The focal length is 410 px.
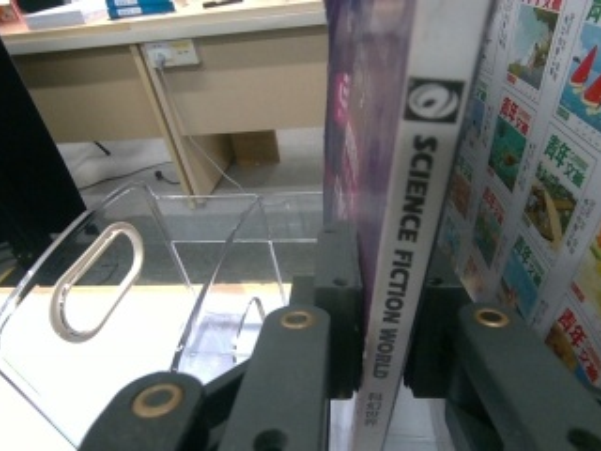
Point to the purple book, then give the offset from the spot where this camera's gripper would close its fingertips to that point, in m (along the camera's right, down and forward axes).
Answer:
[404,188], offset (-0.004, -0.012, -0.058)

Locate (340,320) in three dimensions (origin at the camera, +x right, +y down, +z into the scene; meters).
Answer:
(0.008, 0.018, 0.076)

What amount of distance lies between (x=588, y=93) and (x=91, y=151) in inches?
103.05

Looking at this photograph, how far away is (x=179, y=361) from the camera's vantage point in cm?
18.4

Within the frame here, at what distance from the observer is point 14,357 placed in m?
0.367

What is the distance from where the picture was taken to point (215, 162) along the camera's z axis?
1782 mm

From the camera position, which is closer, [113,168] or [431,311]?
[431,311]

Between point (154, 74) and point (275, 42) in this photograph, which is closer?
point (275, 42)

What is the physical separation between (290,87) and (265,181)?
0.538 meters

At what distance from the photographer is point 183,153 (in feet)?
5.309

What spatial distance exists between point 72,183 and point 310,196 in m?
1.387

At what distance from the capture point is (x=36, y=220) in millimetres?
1450

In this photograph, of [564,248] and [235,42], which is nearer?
[564,248]

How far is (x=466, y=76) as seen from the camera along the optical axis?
1.76 inches

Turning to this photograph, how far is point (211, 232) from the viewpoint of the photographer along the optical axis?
302mm

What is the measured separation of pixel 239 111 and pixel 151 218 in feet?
4.096

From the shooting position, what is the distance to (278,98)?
1420 millimetres

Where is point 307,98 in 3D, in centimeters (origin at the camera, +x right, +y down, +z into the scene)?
(2.5, -43.4, 140.2)
